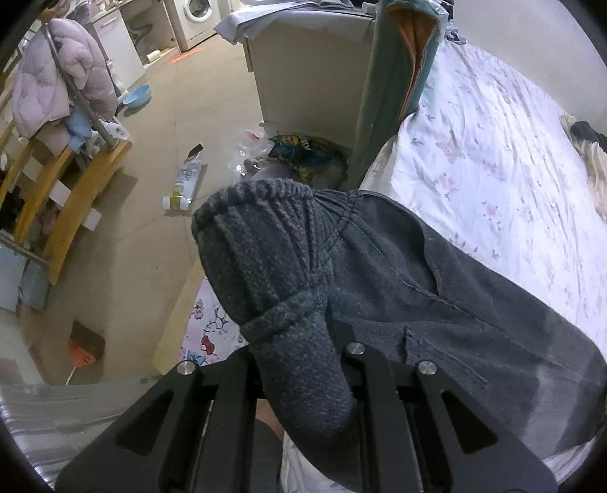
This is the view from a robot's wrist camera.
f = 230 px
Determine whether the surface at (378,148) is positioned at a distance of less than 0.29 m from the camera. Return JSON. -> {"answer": false}
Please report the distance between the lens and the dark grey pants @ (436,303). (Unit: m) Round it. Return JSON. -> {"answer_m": 0.19}
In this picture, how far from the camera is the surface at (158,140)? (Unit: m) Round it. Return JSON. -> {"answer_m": 0.96}
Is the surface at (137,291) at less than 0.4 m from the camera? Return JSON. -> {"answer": false}
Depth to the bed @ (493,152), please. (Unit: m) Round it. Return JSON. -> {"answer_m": 0.30}
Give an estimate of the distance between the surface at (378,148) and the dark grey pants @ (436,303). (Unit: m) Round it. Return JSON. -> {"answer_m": 0.30}
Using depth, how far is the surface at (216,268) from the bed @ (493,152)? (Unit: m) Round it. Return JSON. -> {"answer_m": 0.48}
